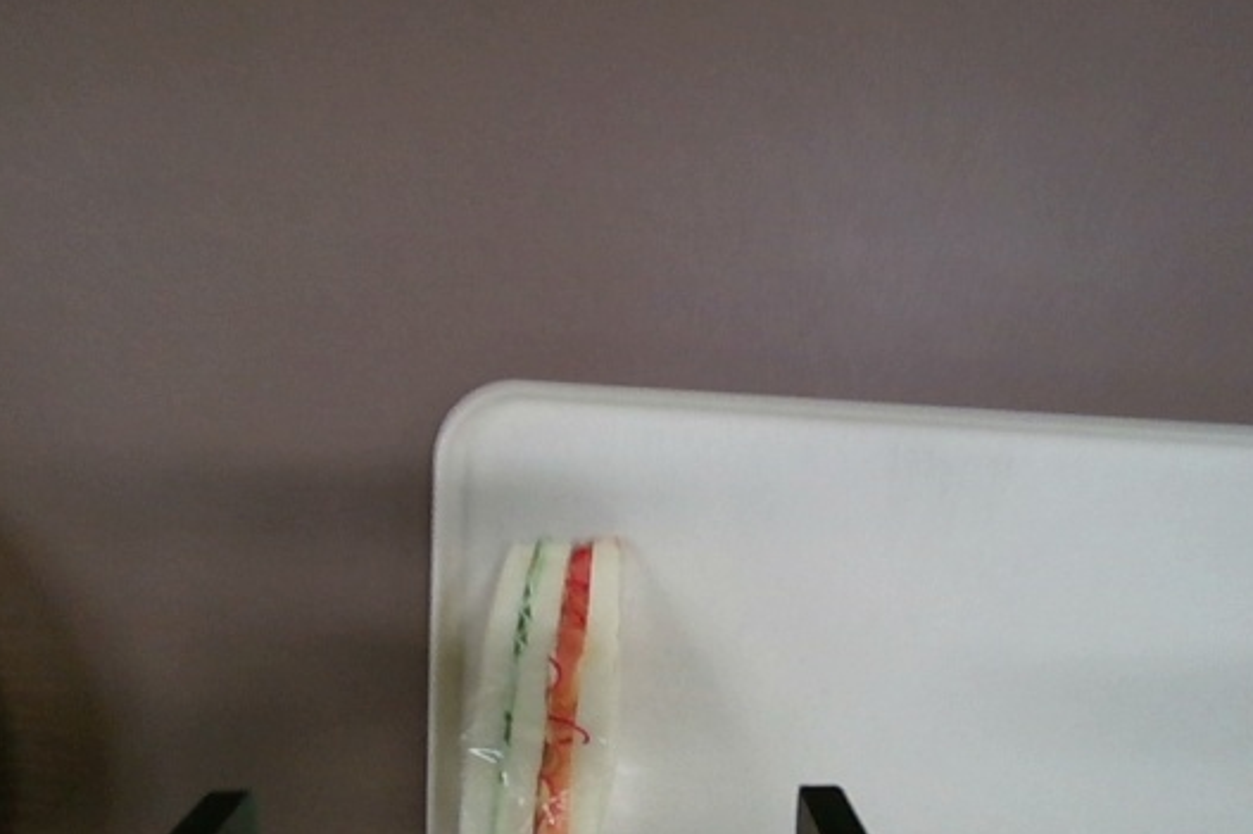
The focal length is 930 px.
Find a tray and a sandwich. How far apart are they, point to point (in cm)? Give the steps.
Tray: at (995, 628), depth: about 37.6 cm
Sandwich: at (538, 733), depth: about 36.9 cm
Gap in the image plane: about 19.0 cm
Depth gap = 37.6 - 36.9 = 0.7 cm
Total distance = sqrt(gap in the image plane^2 + depth gap^2) = sqrt(19.0^2 + 0.7^2) = 19.0 cm
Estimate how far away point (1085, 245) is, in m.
0.353
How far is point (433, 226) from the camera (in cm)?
36.4
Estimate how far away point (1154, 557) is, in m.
0.369
